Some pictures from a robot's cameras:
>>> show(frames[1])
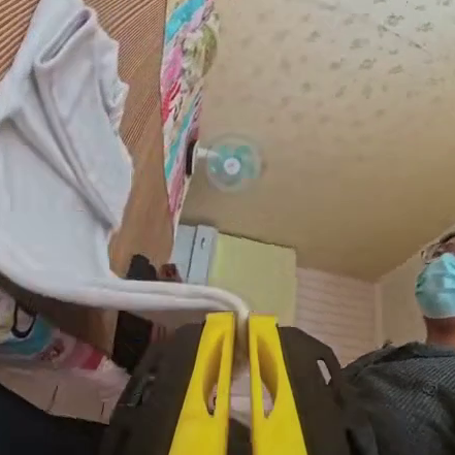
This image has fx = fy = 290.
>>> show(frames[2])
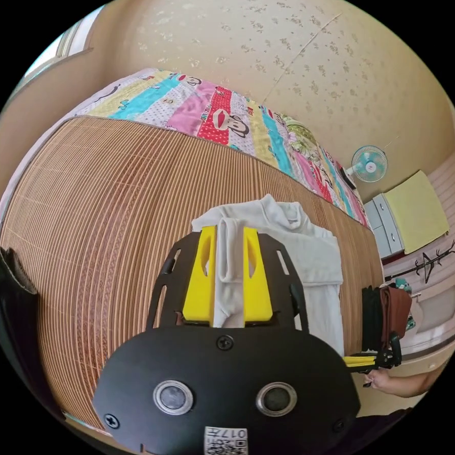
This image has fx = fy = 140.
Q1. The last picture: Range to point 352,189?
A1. 1.11 m

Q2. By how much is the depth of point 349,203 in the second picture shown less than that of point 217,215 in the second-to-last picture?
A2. 2.04 m

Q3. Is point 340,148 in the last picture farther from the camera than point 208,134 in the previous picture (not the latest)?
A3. no

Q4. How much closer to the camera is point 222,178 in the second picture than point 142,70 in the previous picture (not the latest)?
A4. 0.42 m

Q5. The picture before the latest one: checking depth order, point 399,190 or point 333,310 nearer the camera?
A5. point 399,190

